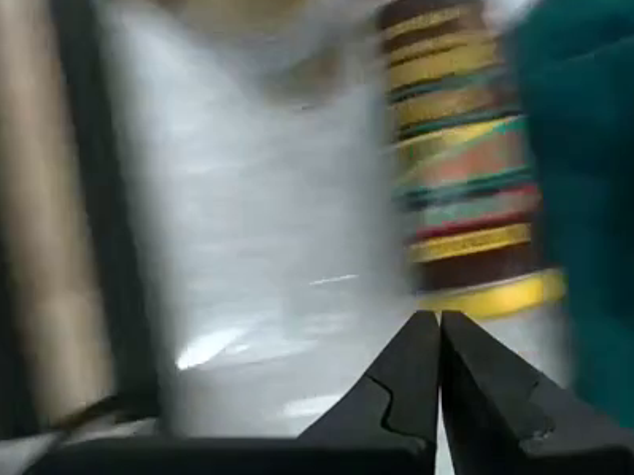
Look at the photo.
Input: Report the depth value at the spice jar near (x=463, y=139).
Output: 164 millimeters
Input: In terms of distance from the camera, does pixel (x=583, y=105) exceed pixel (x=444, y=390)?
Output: Yes
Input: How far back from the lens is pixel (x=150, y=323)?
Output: 230 millimeters
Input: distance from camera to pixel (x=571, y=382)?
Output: 186 millimeters
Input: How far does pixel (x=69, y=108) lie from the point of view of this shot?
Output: 231 millimeters
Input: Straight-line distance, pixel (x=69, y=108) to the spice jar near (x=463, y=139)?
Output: 165 millimeters
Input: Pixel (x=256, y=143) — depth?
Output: 225 millimeters
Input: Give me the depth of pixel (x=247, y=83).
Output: 226 millimeters
